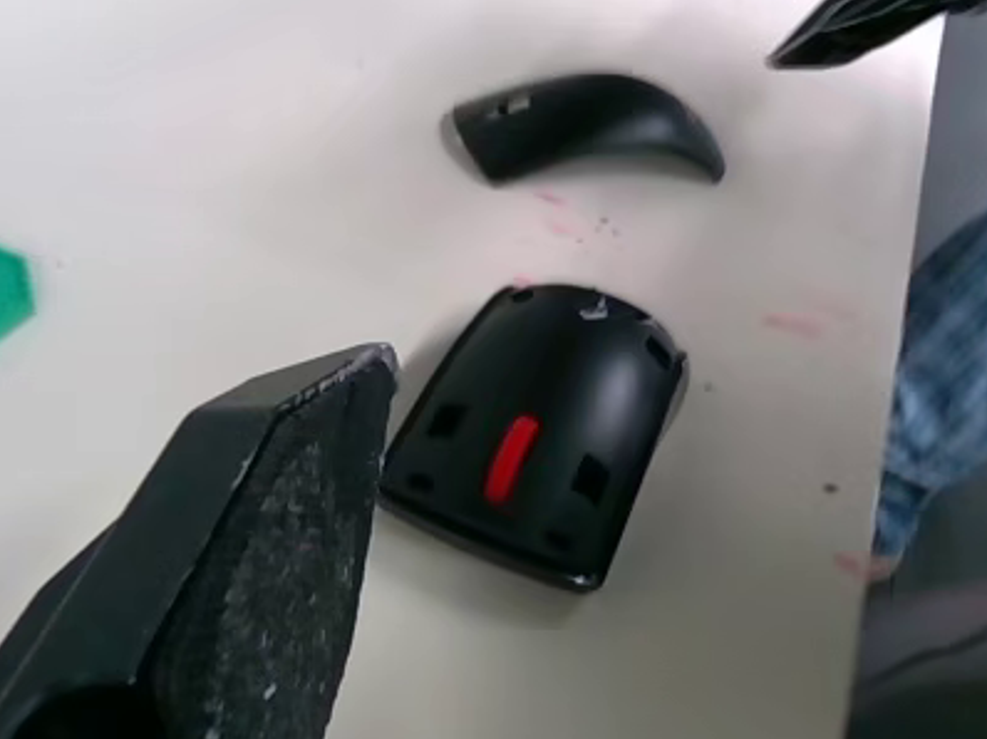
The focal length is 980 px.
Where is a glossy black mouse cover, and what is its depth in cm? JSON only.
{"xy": [524, 447], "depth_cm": 21.8}
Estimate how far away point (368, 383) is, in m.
0.10
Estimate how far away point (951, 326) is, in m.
0.94
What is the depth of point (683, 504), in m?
0.25
